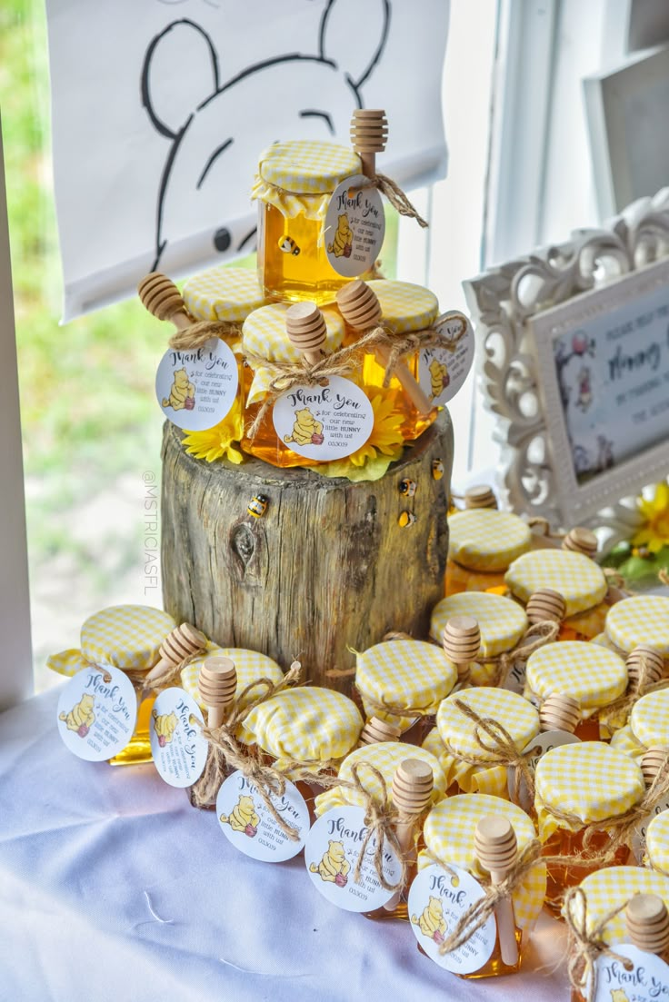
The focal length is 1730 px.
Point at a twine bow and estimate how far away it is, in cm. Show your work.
Pixel: (494, 750)
Endpoints: (454, 700), (534, 798)
Size in the image = √((534 − 454)² + (798 − 700)²) = 127 px
True size ≈ 5.9 cm
Distance from the camera = focal length × true size ÷ size in the image = 1730 × 5.9 ÷ 127 = 80.4 cm
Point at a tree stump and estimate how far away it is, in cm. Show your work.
Pixel: (304, 553)
Endpoints: (164, 555), (446, 551)
Size in the image = √((446 − 164)² + (555 − 551)²) = 282 px
True size ≈ 14.3 cm
Distance from the camera = focal length × true size ÷ size in the image = 1730 × 14.3 ÷ 282 = 87.7 cm
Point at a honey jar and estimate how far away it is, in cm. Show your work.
Pixel: (466, 855)
Endpoints: (463, 795), (491, 975)
Size in the image = √((491 − 463)² + (975 − 795)²) = 182 px
True size ≈ 8.1 cm
Distance from the camera = focal length × true size ÷ size in the image = 1730 × 8.1 ÷ 182 = 77.0 cm
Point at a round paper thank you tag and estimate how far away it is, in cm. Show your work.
Pixel: (343, 861)
Endpoints: (322, 815), (375, 907)
Size in the image = √((375 − 322)² + (907 − 815)²) = 106 px
True size ≈ 4.9 cm
Distance from the camera = focal length × true size ÷ size in the image = 1730 × 4.9 ÷ 106 = 80.0 cm
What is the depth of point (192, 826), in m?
0.86
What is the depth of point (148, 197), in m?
1.01
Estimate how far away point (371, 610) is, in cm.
89.0
